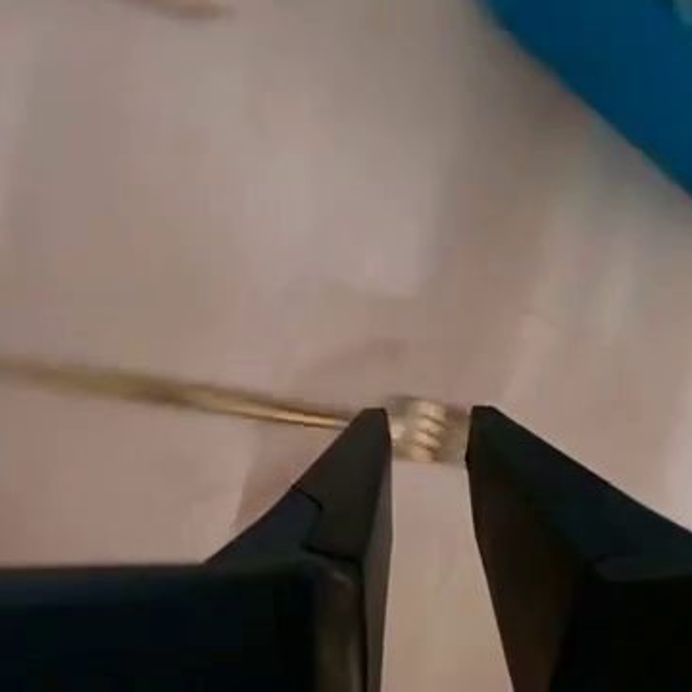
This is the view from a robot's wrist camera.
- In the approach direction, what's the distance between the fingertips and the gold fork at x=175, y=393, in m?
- 0.105 m
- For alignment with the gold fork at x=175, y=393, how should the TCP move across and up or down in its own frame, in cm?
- 7.6 cm left, 3.7 cm down
